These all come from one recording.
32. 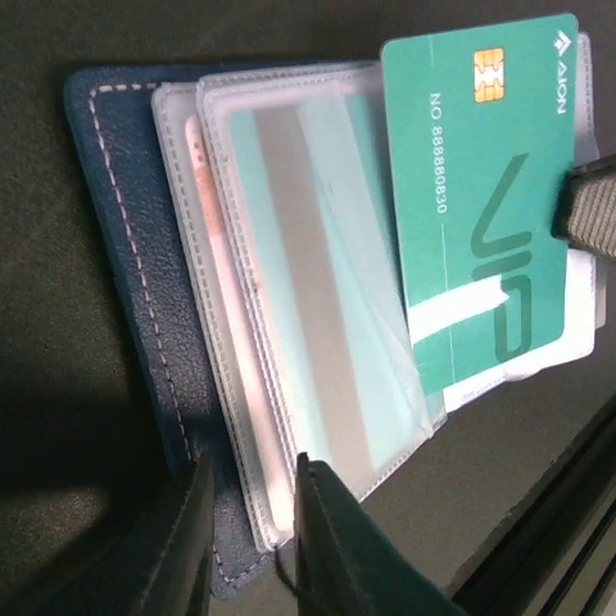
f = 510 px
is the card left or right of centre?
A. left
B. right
B.

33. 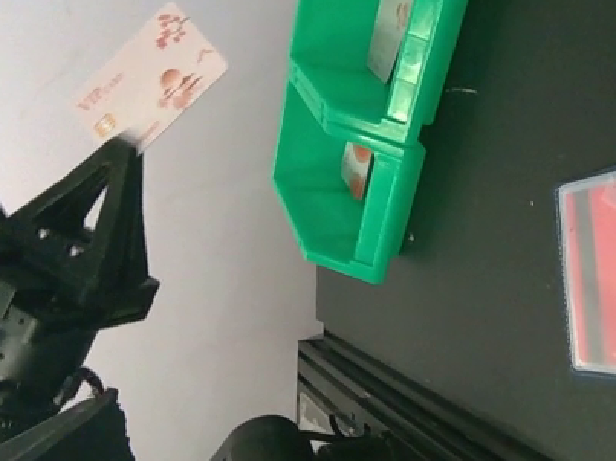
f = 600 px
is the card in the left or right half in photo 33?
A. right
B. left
B.

